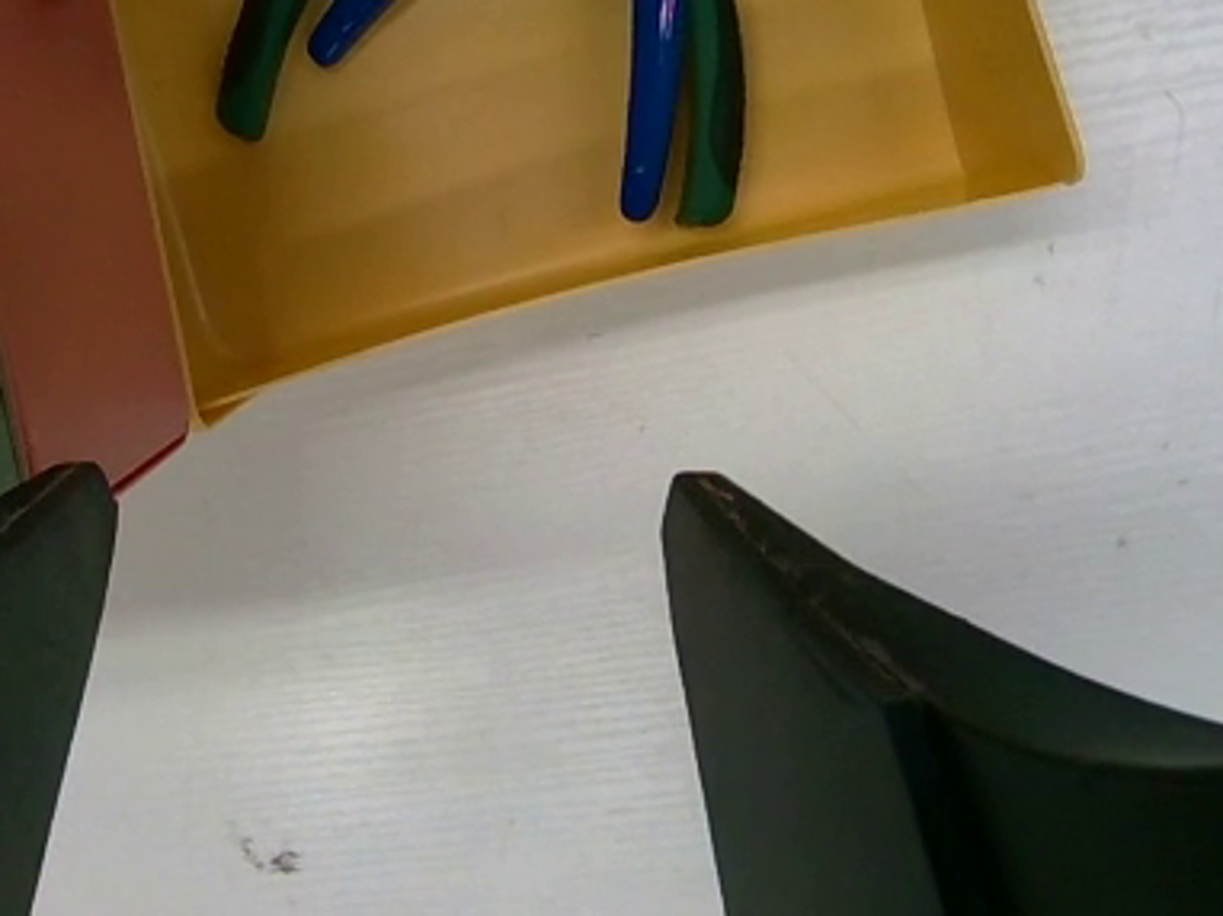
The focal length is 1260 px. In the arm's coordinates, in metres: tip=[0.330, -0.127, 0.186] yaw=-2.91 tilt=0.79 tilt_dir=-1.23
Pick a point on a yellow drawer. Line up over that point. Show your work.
Yellow drawer: pixel (379, 254)
Where the gripper would land: (479, 356)
Gap right in the picture ≈ -0.025 m
Gap up in the picture ≈ 0.025 m
Picture right, in the arm's axes = (cos(yaw), sin(yaw)) = (cos(-2.91), sin(-2.91)) = (-0.973, -0.230)
Picture up, in the arm's axes = (-sin(yaw), cos(yaw)) = (0.230, -0.973)
Move = gap right × picture right + gap up × picture up = -0.025 × (-0.973, -0.230) + 0.025 × (0.230, -0.973) = (0.030, -0.019) m
Goal = tip + move = (0.330, -0.127) + (0.030, -0.019) = (0.360, -0.146) m
Distance to move = √(0.030² + (-0.019)²) = 0.036 m
Already lined up (within 0.02 m)? 0.036 ≥ 0.02, so no
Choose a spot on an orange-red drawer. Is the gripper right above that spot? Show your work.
Orange-red drawer: pixel (24, 145)
Where the gripper would land: (479, 356)
Gap right in the picture ≈ -0.062 m
Gap up in the picture ≈ 0.045 m
Picture right, in the arm's axes = (cos(yaw), sin(yaw)) = (cos(-2.91), sin(-2.91)) = (-0.973, -0.230)
Picture up, in the arm's axes = (-sin(yaw), cos(yaw)) = (0.230, -0.973)
Move = gap right × picture right + gap up × picture up = -0.062 × (-0.973, -0.230) + 0.045 × (0.230, -0.973) = (0.071, -0.030) m
Goal = tip + move = (0.330, -0.127) + (0.071, -0.030) = (0.401, -0.157) m
Distance to move = √(0.071² + (-0.030)²) = 0.077 m
Lined up (within 0.02 m)? 0.077 ≥ 0.02, so no
